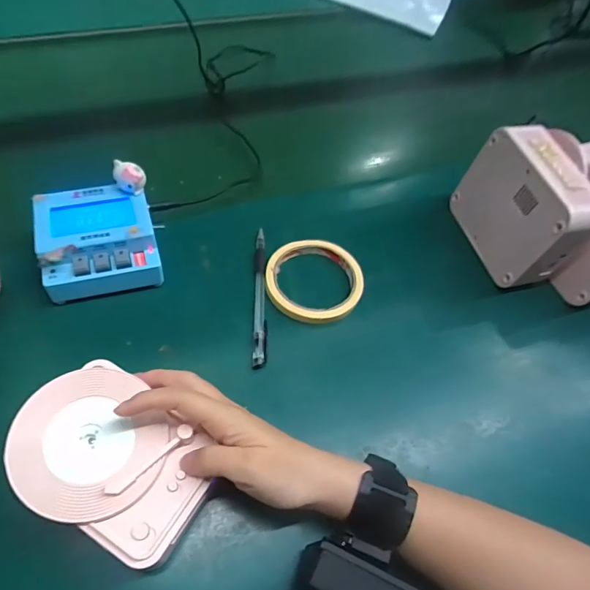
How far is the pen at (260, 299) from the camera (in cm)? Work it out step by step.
Edges: (262, 228), (258, 369)
Actual size across the line of sight ≈ 13.2 cm
Size in the image = √((262 - 258)² + (369 - 228)²) = 141 px
Focal length ≈ 420 px
Depth = focal length · actual size / size in the image = 420 · 13.2 / 141 = 39.3 cm
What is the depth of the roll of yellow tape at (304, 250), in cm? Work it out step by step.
Edges: (265, 281), (364, 281)
Actual size across the line of sight ≈ 9.5 cm
Size in the image = 364 - 265 = 99 px
Depth = focal length · actual size / size in the image = 420 · 9.5 / 99 = 40.3 cm
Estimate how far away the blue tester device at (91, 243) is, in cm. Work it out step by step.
Edges: (34, 252), (154, 230)
Actual size across the line of sight ≈ 11.3 cm
Size in the image = √((154 - 34)² + (252 - 230)²) = 122 px
Depth = focal length · actual size / size in the image = 420 · 11.3 / 122 = 38.9 cm
